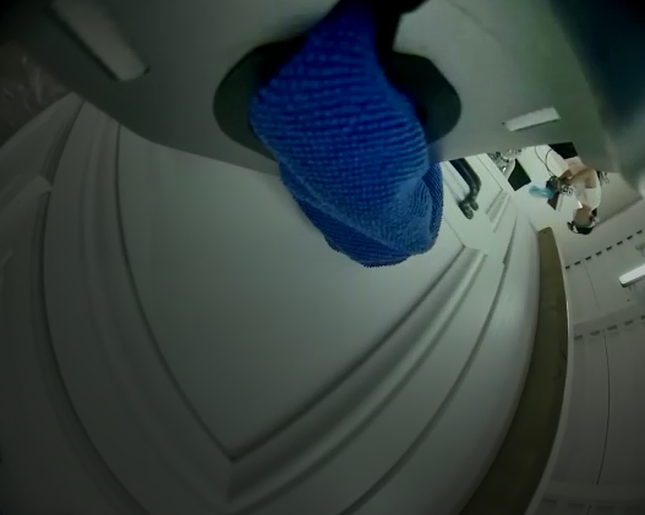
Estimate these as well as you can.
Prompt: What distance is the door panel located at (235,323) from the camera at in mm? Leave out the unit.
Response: 61

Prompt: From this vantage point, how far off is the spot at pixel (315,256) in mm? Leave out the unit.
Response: 81

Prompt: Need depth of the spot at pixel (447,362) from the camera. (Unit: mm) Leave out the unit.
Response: 76

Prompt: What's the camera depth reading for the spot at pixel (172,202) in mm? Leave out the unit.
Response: 72

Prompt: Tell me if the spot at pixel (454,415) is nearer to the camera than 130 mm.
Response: yep

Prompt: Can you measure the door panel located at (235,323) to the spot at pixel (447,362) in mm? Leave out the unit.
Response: 103

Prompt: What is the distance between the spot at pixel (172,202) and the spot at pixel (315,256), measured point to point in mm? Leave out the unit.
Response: 71

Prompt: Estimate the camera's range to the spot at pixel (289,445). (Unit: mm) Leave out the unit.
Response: 46

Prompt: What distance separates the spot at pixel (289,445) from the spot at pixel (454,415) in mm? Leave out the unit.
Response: 86

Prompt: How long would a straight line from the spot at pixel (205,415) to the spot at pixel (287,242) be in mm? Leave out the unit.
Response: 74

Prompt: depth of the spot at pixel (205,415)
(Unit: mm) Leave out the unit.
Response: 44

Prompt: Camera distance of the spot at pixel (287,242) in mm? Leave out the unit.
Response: 80

